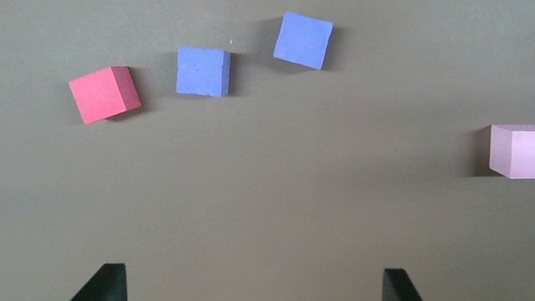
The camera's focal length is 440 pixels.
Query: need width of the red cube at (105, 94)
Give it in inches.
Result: 3.1
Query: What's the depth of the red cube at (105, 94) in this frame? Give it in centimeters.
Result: 55.7
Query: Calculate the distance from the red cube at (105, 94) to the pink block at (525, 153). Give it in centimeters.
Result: 54.2
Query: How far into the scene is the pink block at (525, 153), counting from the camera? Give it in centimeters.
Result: 55.1
